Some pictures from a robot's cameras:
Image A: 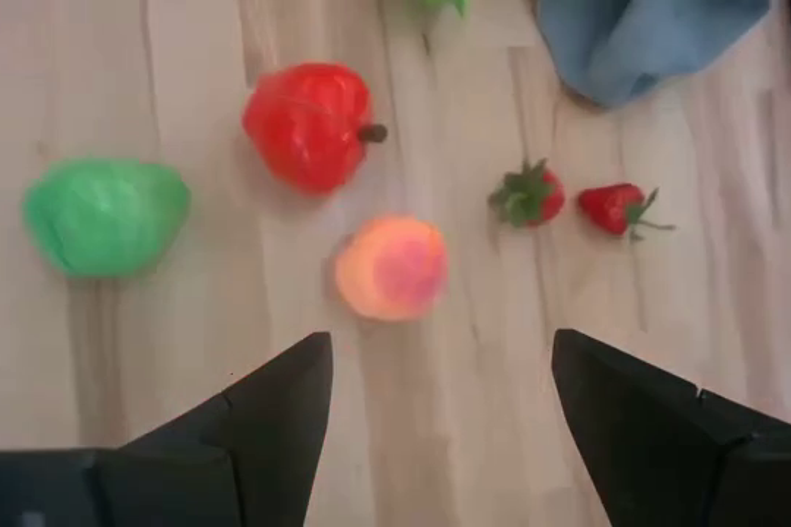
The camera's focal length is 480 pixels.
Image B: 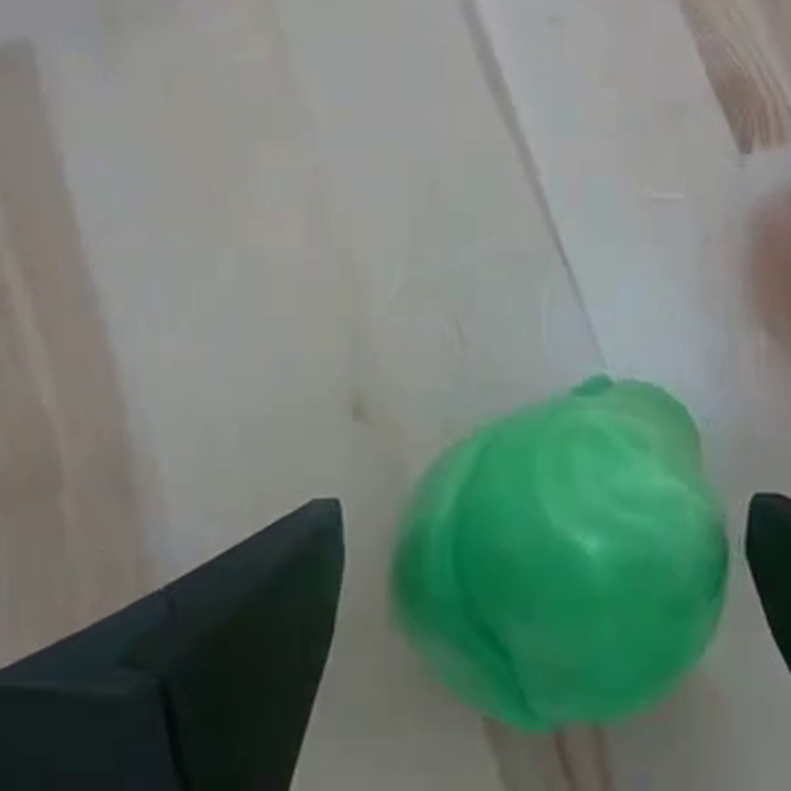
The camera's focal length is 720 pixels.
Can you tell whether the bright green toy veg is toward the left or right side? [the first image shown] Left.
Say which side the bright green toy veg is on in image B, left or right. Right.
